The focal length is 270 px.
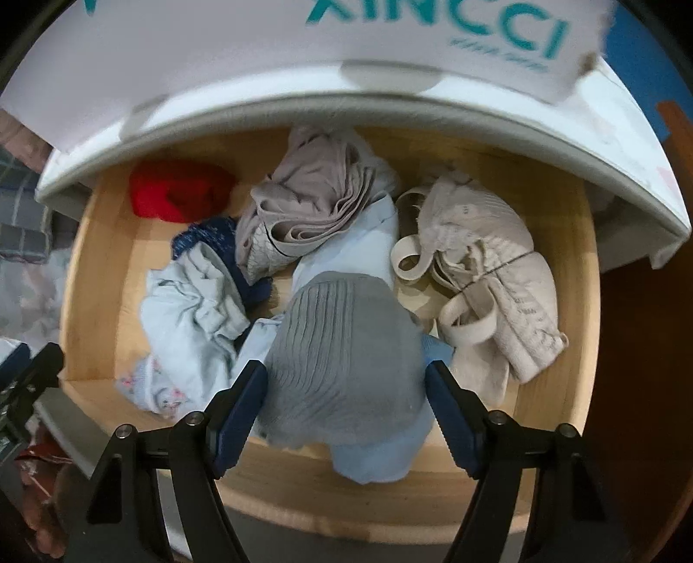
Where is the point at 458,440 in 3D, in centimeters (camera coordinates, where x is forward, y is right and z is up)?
(7.1, 3.8, -4.8)

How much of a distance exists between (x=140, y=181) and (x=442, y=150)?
32.4cm

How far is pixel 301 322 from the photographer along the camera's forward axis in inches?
4.84

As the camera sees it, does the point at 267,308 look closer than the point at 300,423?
No

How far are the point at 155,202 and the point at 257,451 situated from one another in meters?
0.252

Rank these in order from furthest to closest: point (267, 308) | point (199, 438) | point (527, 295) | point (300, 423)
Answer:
point (267, 308) > point (527, 295) > point (300, 423) > point (199, 438)

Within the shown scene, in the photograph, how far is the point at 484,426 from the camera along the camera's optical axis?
0.067 metres

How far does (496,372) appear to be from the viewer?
0.163 m

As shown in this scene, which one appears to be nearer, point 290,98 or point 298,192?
point 290,98

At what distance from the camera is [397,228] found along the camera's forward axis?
186mm

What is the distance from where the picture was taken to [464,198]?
0.548 feet

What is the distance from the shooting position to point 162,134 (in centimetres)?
7.7

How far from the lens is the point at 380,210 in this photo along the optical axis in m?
0.181

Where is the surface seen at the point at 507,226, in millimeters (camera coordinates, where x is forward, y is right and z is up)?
(162, 122, 51)

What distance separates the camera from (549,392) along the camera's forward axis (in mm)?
160

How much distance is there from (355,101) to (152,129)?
8.7cm

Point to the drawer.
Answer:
(587,277)

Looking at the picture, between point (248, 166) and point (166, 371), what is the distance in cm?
19.9
